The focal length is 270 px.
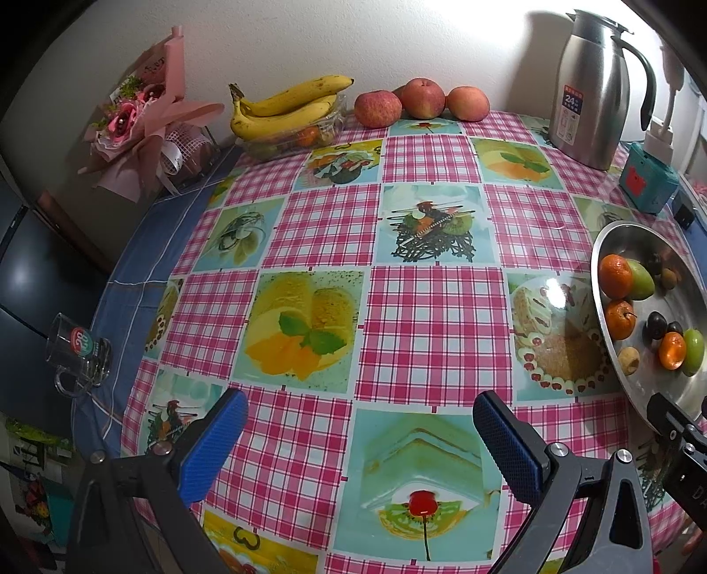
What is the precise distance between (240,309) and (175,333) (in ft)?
0.336

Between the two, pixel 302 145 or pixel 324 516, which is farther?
pixel 302 145

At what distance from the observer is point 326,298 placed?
0.810 ft

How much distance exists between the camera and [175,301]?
0.973ft

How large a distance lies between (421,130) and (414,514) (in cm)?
47.2

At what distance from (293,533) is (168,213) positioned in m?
0.566

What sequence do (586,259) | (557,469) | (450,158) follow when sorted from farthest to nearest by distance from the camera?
(450,158) > (586,259) > (557,469)

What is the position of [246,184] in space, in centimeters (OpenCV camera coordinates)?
(-17.8, -20.1, 37.2)

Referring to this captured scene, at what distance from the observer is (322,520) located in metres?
0.155

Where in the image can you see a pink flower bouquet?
(142,119)

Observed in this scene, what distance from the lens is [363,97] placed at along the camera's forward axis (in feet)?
1.097

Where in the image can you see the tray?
[606, 247]

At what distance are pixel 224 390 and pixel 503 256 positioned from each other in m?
0.292

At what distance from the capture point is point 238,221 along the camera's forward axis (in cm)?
33.6

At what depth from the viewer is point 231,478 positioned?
18.0 cm

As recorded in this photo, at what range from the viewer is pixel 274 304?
25.7cm

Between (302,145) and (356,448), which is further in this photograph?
(302,145)

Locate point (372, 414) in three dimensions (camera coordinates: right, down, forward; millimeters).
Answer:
(11, 78, 192)

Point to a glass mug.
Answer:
(80, 353)

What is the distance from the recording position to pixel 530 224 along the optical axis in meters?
0.234
